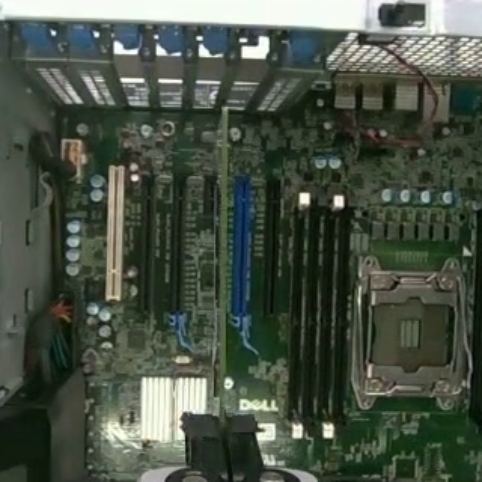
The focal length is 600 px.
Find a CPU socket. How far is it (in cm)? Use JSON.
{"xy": [410, 339], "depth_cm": 39.6}
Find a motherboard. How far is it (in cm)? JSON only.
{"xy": [276, 270], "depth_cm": 39.3}
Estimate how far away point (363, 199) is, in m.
0.396
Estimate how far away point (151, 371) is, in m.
0.393
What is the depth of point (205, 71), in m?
0.301
